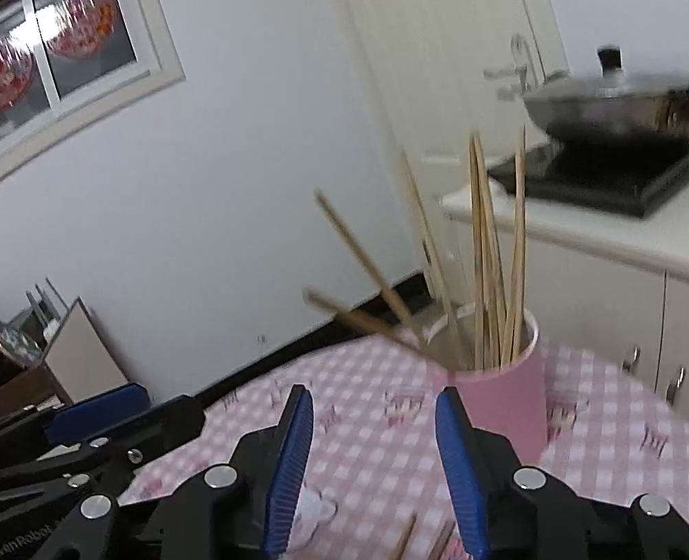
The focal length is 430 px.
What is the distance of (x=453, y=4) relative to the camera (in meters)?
0.985

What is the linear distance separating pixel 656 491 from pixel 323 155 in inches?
63.12

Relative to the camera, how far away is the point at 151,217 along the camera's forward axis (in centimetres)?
146.2

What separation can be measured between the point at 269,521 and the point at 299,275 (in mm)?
1682

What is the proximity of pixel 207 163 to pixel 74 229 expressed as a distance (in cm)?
56.5

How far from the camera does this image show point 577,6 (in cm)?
67.3

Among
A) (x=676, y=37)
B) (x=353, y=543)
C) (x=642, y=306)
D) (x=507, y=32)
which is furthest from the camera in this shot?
(x=507, y=32)

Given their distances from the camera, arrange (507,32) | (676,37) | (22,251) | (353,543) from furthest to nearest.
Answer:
(22,251) > (507,32) > (676,37) > (353,543)

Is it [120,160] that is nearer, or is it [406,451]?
[406,451]

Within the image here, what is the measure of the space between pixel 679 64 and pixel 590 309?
552 mm

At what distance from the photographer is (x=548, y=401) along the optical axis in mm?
327

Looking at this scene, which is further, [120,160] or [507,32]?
[120,160]

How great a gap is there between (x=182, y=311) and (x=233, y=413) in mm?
1224

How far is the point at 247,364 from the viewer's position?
175.4 cm

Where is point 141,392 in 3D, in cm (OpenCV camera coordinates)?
(-10.5, 5.7, 19.8)

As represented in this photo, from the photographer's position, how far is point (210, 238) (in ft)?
5.152

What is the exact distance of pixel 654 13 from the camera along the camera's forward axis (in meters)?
0.523

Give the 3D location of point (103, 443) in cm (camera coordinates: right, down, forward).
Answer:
(-8.0, 5.3, 11.7)

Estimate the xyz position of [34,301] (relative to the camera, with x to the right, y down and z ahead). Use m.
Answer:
(-1.091, 0.066, 1.213)

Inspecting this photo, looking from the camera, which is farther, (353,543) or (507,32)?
(507,32)

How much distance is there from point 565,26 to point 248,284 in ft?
4.593

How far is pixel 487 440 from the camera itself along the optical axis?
9.2 cm

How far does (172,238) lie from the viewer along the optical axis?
59.53 inches
